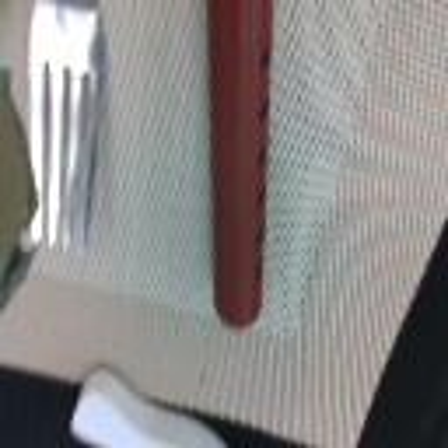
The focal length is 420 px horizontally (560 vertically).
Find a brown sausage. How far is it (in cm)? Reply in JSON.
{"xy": [239, 159], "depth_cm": 14.8}
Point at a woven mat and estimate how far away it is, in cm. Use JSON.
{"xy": [351, 229], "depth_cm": 17.2}
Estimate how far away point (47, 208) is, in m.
0.165
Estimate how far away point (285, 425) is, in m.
0.211
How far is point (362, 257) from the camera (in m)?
0.177
